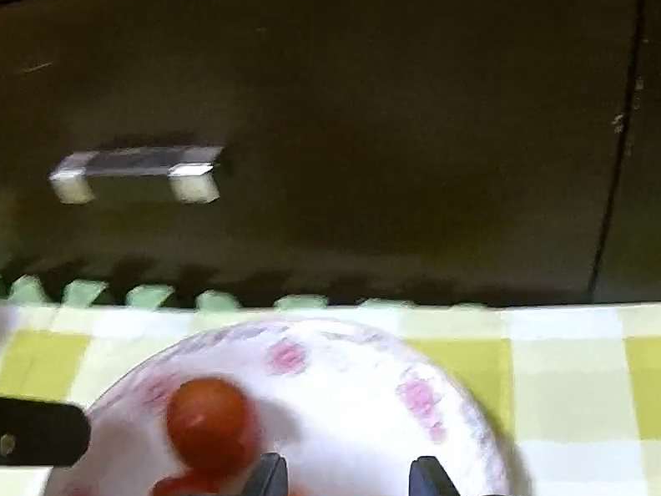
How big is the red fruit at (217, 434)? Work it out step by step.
Physical size ≈ 4.1 cm
Edges: (190, 381), (236, 472)
Size in pixels = √((236 − 190)² + (472 − 381)²) = 102 px
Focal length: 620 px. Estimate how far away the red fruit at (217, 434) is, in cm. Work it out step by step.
Distance = focal length × physical size ÷ size in pixels = 620 × 4.1 ÷ 102 = 24.9 cm
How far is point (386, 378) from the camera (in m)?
0.26
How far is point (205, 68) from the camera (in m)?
0.26
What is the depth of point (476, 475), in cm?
22.2
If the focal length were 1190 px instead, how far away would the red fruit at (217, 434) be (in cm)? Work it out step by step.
Distance = focal length × physical size ÷ size in pixels = 1190 × 4.1 ÷ 102 = 47.8 cm
